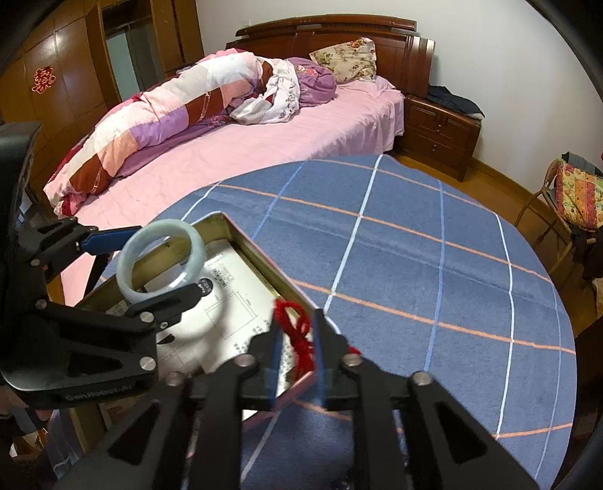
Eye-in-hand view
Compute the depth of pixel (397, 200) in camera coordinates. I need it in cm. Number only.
23.8
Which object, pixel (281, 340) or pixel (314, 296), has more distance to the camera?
pixel (314, 296)
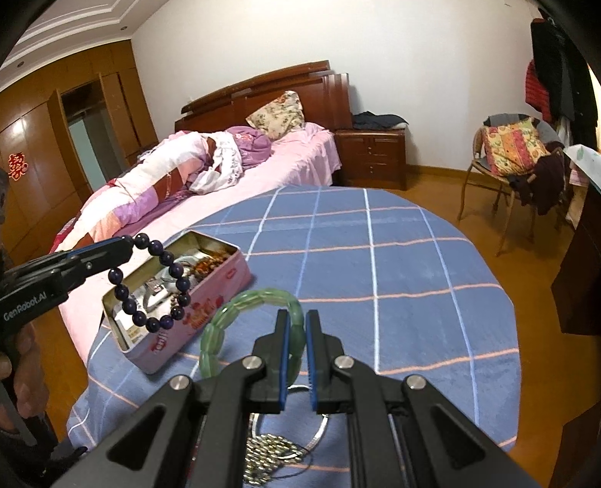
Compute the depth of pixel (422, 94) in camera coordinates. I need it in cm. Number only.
145.6
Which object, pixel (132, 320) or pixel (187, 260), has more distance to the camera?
pixel (187, 260)
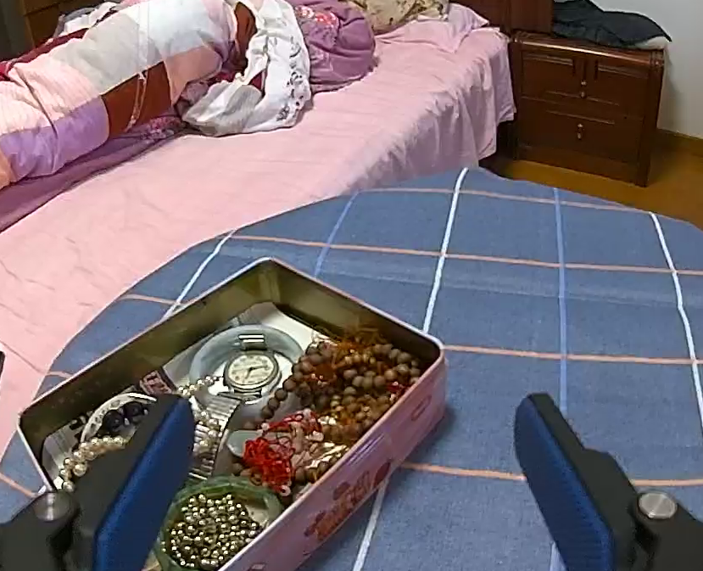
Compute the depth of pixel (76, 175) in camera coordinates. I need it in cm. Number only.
92.9
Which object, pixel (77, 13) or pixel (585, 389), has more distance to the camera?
pixel (77, 13)
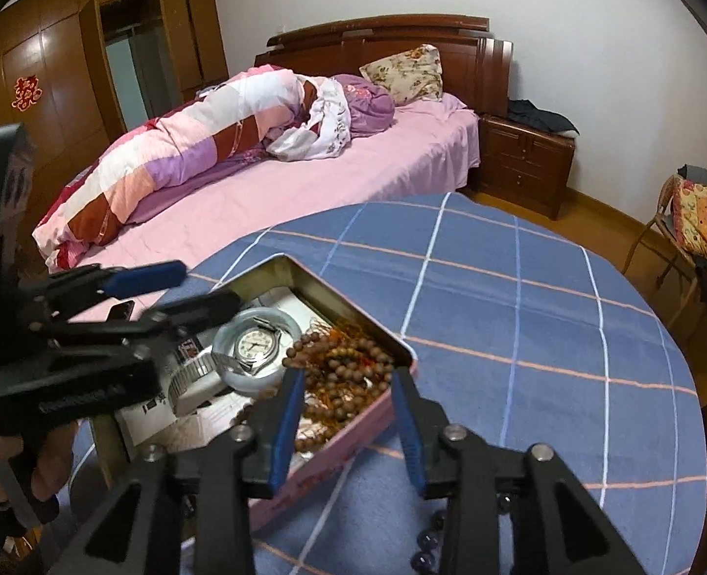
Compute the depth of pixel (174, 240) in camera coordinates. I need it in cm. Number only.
63.5
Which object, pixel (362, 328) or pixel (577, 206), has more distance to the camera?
pixel (577, 206)
